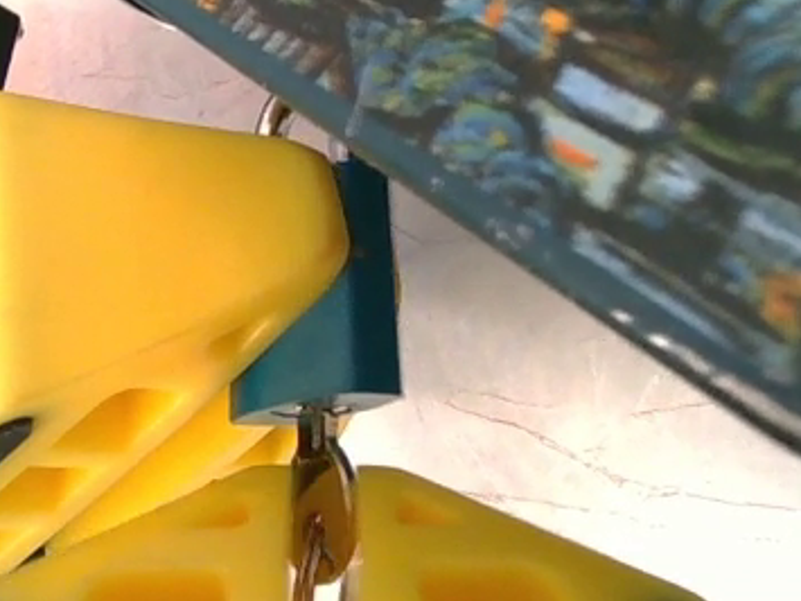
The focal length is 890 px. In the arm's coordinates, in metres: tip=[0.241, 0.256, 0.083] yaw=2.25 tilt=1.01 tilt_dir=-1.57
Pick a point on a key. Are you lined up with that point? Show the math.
Key: pixel (321, 482)
Where the gripper would land if lowered vertically: (684, 428)
Error right in the image: about 0.004 m
Error up in the image: about 0.005 m (measured in the arm's xy plane; from this camera angle, the point appears below the landing spot)
Image right, in the arm's axes = (cos(yaw), sin(yaw)) = (cos(2.25), sin(2.25)) = (-0.628, 0.778)
Image up, in the arm's axes = (-sin(yaw), cos(yaw)) = (-0.778, -0.628)
Move = error right * image right + error up * image up = 0.004 * (-0.628, 0.778) + 0.005 * (-0.778, -0.628) = (-0.006, 0.000) m
Goal = tip + move = (0.241, 0.256) + (-0.006, 0.000) = (0.235, 0.256) m
Length of the move = sqrt((-0.006)^2 + 0.000^2) = 0.006 m
Lined up (within 0.02 m)? 0.006 < 0.02, so yes
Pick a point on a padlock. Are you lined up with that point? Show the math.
Padlock: pixel (337, 312)
Where the gripper would land if lowered vertically: (684, 428)
Error right in the image: about 0.002 m
Error up in the image: about 0.022 m
Image right, in the arm's axes = (cos(yaw), sin(yaw)) = (cos(2.25), sin(2.25)) = (-0.628, 0.778)
Image up, in the arm's axes = (-sin(yaw), cos(yaw)) = (-0.778, -0.628)
Move = error right * image right + error up * image up = 0.002 * (-0.628, 0.778) + 0.022 * (-0.778, -0.628) = (-0.018, -0.012) m
Goal = tip + move = (0.241, 0.256) + (-0.018, -0.012) = (0.223, 0.244) m
Length of the move = sqrt((-0.018)^2 + (-0.012)^2) = 0.022 m
Lined up (within 0.02 m)? 0.022 >= 0.02, so no
